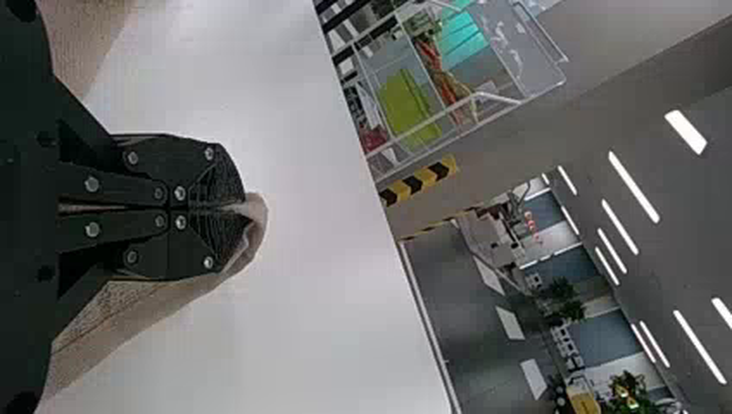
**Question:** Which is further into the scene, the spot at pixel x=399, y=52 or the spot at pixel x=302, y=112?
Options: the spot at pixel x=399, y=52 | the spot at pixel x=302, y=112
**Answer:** the spot at pixel x=399, y=52

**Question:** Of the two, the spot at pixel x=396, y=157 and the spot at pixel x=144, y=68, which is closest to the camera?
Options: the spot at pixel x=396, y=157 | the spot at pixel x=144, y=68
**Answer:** the spot at pixel x=144, y=68

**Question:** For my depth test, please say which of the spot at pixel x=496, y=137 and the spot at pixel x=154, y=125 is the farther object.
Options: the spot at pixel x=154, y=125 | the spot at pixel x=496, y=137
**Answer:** the spot at pixel x=496, y=137

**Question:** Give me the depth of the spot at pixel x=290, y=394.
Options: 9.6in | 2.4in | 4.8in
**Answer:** 9.6in

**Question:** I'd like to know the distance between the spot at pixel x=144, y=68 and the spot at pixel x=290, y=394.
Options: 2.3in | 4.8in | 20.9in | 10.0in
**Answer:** 10.0in

